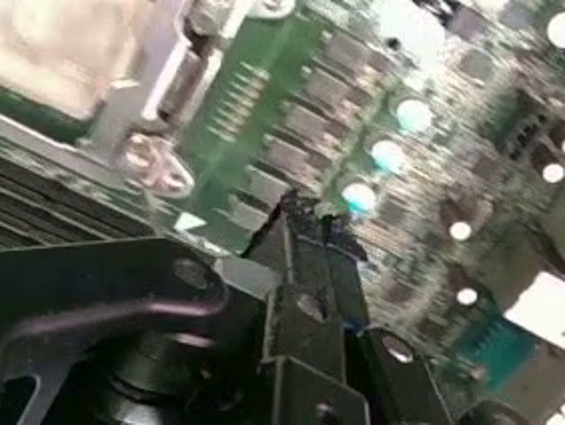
1. Say which is more distant from the camera: the spot at (187, 389) or the spot at (53, 71).
the spot at (53, 71)
2. What's the distance to the spot at (5, 155) from the camera position? (Unit: centimeters) No need to be exact. Don't use digits.
twenty-two centimetres
3. Which is further into the scene, the spot at (327, 255) or the spot at (45, 365)?
the spot at (327, 255)
4. The spot at (175, 307) is how far from the camera? (Unit: centimeters) No need to be exact. Don't use digits.
ten centimetres
5. What's the z-distance of the spot at (7, 23) from the camera? (Unit: centimeters) No need to be exact. Don't use digits.
nineteen centimetres
6. How far is the spot at (45, 365) to the spot at (327, 255)? (Unit: centimeters) No need to be exact. Don't use digits.
seven centimetres
